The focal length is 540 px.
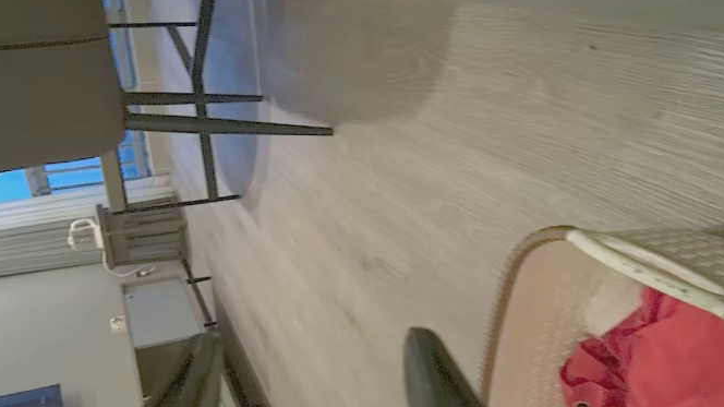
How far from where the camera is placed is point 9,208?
10.807 feet

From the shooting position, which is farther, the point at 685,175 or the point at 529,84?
the point at 529,84

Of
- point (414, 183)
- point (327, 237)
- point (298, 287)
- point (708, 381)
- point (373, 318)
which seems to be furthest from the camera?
point (298, 287)

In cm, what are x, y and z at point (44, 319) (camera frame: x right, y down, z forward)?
(-189.2, 68.1, 296.3)

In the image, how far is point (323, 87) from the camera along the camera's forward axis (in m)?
1.140

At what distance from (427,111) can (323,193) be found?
1.557ft

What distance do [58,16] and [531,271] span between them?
2.652 feet

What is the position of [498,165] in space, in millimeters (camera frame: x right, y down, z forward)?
(162, -44, 674)

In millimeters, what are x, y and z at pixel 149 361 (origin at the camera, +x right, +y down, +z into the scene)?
(-975, 725, 2329)

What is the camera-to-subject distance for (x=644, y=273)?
0.335 m

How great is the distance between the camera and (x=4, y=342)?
275.3 cm

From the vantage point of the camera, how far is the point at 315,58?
3.774 feet

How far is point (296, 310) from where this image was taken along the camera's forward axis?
155.5 cm

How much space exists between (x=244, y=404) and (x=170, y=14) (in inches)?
70.50

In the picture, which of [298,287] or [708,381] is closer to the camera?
[708,381]

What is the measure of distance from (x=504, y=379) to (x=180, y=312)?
2.314m

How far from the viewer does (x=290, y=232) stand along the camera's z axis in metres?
1.485

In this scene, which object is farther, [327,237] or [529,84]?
[327,237]

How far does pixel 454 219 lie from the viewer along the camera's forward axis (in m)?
0.769

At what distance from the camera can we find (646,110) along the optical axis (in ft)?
1.616

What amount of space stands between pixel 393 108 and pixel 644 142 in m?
0.447

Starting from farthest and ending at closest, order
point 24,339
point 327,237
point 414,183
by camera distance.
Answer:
point 24,339, point 327,237, point 414,183

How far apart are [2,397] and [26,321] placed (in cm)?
77.1
